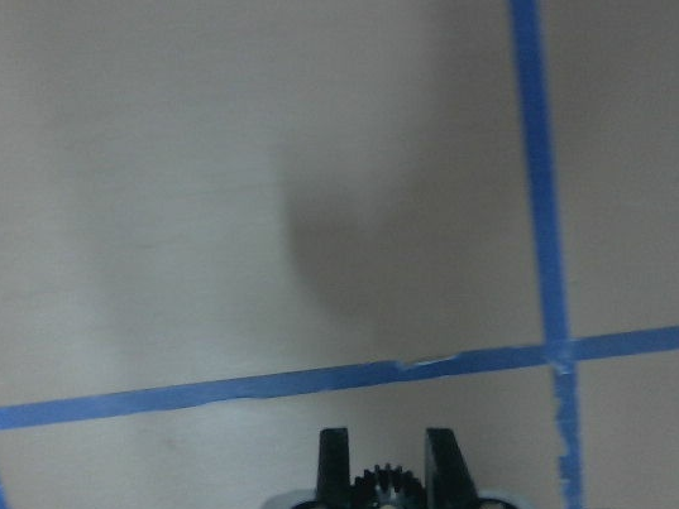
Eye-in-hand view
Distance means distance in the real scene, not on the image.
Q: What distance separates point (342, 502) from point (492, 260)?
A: 12.5 cm
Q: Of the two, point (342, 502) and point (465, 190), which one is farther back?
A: point (465, 190)
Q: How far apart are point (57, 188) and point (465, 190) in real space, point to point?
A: 14.8 cm
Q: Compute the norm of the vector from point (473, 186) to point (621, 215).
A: 5.7 cm
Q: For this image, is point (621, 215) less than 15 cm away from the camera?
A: no
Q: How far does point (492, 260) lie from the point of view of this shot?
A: 22.1 cm
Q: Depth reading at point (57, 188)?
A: 21.3 cm
